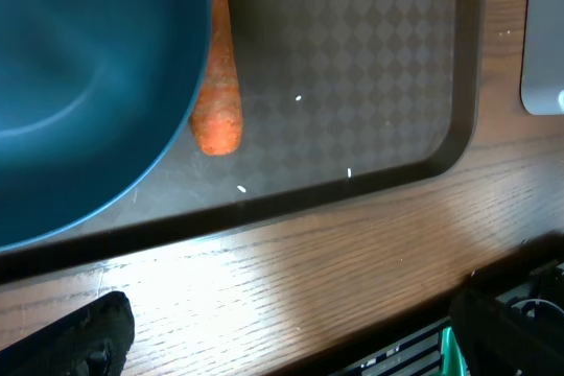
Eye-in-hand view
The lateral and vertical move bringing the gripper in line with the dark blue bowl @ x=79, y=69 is 10.7 cm left and 5.2 cm up.
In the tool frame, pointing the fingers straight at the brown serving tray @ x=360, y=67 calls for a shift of 5.0 cm right and 4.5 cm up.
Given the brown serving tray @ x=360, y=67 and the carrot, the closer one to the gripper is the carrot.
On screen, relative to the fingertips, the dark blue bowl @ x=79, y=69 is higher.
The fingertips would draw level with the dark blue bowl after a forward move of 11.0 cm.
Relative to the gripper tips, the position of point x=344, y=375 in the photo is lower.
